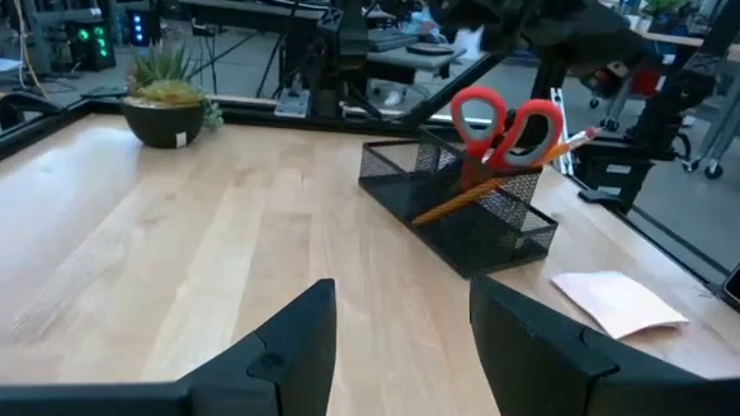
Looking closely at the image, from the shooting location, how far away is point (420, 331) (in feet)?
0.957

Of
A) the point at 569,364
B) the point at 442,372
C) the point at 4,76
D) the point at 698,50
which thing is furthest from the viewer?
the point at 4,76

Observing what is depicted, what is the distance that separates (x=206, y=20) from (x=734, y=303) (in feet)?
4.499

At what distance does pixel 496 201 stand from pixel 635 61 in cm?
18.0

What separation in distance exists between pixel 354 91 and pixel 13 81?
359.5 centimetres

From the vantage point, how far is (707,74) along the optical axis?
680 mm

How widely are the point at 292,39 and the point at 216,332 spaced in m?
1.029

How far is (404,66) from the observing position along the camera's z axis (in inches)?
41.77

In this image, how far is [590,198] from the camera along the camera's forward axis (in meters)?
0.539

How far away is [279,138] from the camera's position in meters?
0.617

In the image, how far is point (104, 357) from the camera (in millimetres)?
238

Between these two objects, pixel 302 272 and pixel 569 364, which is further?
pixel 302 272

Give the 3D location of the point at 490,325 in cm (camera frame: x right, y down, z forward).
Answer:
(2.7, 2.6, 9.1)

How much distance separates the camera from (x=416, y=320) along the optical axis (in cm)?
30.2

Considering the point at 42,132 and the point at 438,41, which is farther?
the point at 438,41

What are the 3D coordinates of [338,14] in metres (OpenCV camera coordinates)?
(-0.047, -0.284, 0.607)

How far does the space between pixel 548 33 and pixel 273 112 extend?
0.445 m

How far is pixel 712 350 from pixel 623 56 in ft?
0.798

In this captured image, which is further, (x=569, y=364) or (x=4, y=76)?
(x=4, y=76)

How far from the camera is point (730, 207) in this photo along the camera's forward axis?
2892 millimetres

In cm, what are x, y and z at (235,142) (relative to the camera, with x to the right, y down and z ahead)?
(-19.2, -9.3, 58.3)

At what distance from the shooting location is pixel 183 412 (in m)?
0.034

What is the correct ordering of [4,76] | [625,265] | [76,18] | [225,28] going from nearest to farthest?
[625,265] < [225,28] < [4,76] < [76,18]
